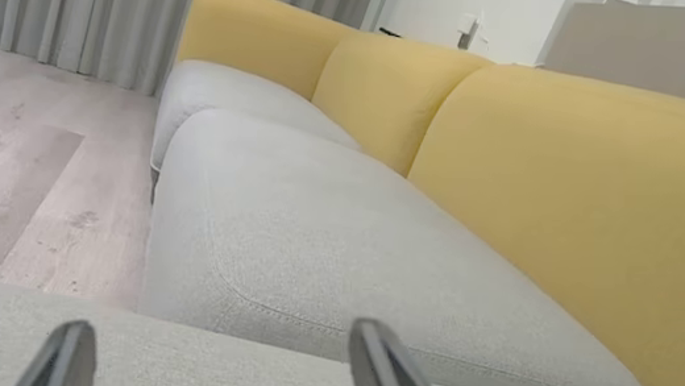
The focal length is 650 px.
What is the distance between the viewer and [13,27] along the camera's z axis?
10.664 ft

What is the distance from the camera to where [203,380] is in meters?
0.345

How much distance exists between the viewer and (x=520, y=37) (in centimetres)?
210.7

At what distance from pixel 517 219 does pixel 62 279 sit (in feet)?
2.803

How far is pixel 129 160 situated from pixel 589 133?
1457mm

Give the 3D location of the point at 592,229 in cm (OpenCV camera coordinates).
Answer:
(37.2, 6.1, 106.2)

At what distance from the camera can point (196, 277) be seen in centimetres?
65.7

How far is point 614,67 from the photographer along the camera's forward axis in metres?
1.699

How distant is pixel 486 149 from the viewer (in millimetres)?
1445

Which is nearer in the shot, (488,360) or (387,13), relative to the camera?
(488,360)

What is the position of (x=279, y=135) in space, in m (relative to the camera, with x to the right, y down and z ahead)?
(-0.130, -0.117, 1.351)

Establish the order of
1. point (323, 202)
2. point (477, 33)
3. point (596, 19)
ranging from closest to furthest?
point (323, 202) < point (596, 19) < point (477, 33)

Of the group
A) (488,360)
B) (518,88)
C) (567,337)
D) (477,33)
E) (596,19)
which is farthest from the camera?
(477,33)

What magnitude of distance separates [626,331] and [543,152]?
0.432 meters

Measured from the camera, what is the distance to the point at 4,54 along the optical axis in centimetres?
308.5

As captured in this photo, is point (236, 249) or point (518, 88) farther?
point (518, 88)

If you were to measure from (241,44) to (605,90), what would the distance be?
1777 millimetres

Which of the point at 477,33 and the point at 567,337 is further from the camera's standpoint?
the point at 477,33

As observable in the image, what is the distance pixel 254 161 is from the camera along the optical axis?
1.067 metres

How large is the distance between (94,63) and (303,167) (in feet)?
8.902

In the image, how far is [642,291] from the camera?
92.4cm

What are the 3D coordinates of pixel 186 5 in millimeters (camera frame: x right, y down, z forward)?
(-826, -984, 3473)

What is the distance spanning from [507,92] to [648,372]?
2.491ft
